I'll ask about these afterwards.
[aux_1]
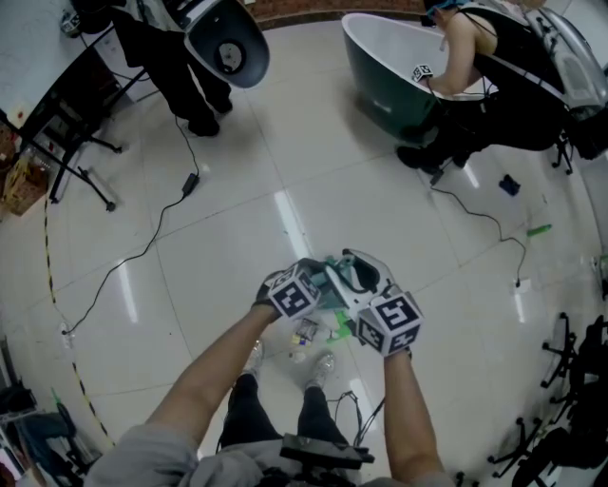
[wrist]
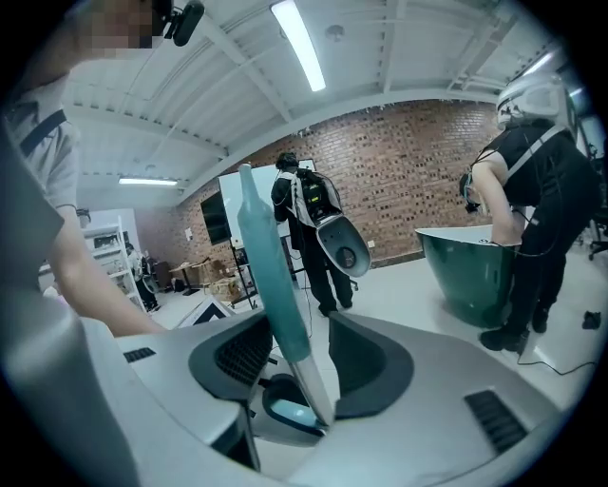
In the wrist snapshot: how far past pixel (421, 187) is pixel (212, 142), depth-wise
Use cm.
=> 50 cm
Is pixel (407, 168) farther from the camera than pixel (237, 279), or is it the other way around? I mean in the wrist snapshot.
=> pixel (237, 279)
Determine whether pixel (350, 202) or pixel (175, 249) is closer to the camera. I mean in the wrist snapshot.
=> pixel (350, 202)
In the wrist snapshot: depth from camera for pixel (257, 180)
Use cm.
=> 150 cm
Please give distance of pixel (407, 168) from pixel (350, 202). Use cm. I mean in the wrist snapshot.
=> 96 cm
